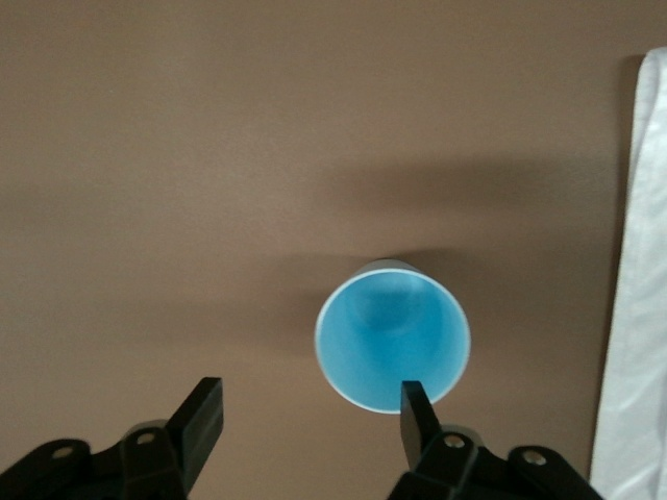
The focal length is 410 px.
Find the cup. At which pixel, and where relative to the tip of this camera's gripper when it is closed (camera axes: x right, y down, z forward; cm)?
(392, 335), offset (4.9, -0.5, 11.8)

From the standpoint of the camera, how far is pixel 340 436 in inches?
11.94

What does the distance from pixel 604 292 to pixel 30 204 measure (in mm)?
410

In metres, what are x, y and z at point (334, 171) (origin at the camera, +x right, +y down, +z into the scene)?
(-0.002, -0.056, 0.271)

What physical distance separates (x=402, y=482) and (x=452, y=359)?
13.6 centimetres

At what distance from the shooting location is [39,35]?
0.275 meters

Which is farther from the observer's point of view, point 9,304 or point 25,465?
point 9,304

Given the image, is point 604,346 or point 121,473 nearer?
point 121,473

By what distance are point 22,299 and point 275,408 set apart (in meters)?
0.214

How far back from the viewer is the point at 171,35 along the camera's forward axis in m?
0.267

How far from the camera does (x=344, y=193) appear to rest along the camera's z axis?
0.894 feet

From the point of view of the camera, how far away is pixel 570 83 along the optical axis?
24.7cm

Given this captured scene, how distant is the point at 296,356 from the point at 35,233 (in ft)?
0.707

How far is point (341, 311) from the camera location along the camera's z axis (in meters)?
0.269

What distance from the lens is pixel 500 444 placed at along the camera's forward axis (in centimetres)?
29.2

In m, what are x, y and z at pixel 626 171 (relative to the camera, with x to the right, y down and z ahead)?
(0.183, -0.052, 0.252)

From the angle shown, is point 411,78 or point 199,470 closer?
point 199,470

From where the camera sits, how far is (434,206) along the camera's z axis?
268 mm
